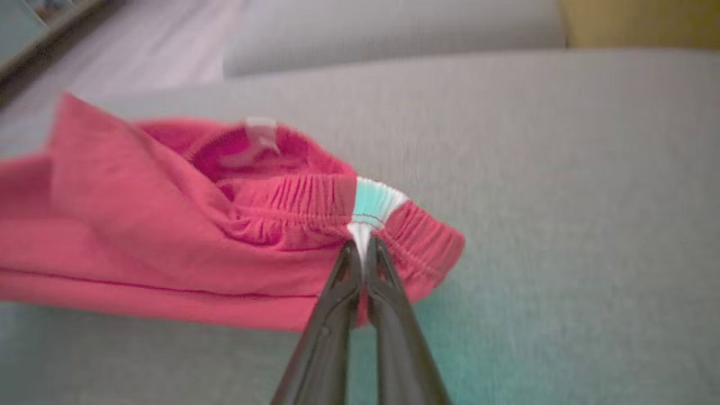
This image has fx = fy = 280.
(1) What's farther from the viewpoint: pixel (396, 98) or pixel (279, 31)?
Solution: pixel (279, 31)
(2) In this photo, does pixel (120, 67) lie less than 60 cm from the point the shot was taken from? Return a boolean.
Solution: false
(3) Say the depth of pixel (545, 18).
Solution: 38.8 cm
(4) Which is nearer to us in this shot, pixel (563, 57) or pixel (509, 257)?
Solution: pixel (509, 257)
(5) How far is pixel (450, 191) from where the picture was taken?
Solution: 17.6 cm
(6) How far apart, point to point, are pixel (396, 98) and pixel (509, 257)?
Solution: 16.9 cm
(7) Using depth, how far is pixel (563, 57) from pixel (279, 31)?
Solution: 40.3 cm
